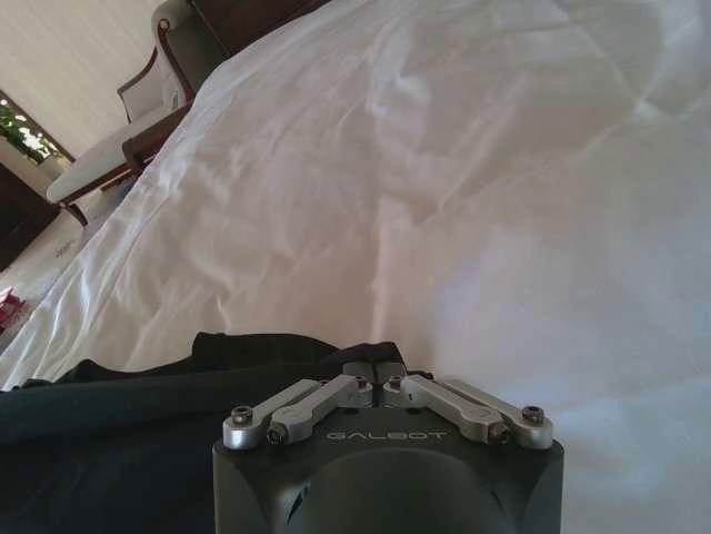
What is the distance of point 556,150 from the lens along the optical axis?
34.7cm

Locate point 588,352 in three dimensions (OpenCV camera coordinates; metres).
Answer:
(0.120, 0.041, 0.218)

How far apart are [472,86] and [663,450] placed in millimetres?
418

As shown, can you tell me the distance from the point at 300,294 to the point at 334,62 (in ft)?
1.90

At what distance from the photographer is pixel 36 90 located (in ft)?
12.21

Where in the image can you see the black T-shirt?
(134, 427)

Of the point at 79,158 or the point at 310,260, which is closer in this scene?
the point at 310,260

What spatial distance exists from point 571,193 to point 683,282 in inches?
3.65

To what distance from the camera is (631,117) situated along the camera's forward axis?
33.2cm

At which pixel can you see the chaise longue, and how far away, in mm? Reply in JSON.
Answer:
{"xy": [123, 150], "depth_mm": 1767}

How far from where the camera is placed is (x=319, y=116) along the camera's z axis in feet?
2.15

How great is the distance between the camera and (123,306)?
0.55 metres

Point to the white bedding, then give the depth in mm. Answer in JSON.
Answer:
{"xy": [444, 167], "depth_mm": 418}

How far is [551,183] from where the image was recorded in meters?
0.30

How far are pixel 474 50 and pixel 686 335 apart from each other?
1.494 ft

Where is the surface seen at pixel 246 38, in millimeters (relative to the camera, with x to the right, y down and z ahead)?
(-675, -1509, 2807)

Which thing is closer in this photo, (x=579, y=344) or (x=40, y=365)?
(x=579, y=344)

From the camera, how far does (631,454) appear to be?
18.4 centimetres

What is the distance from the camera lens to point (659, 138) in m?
0.27

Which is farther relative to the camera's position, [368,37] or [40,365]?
[368,37]
